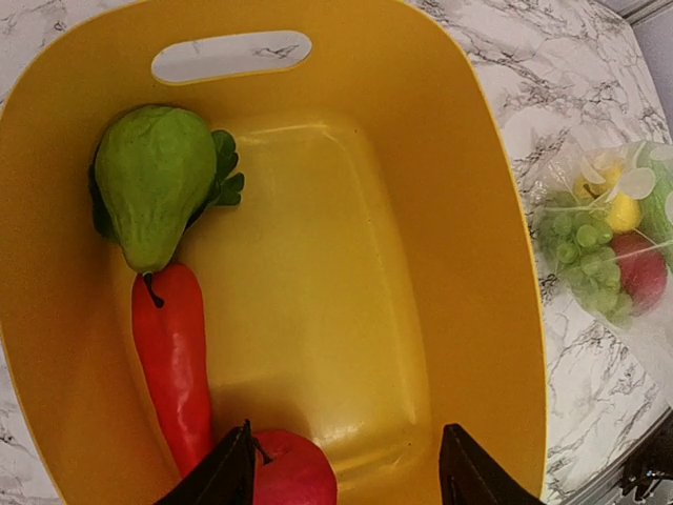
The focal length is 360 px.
If the picture were mirrored horizontally, on which side of the green pear-shaped fruit at x=155, y=167 would the red fruit at x=298, y=478 show up, right or left?
left

To touch the red fruit at x=298, y=478 and then the green pear-shaped fruit at x=155, y=167, should the gripper travel to the left or right?
left

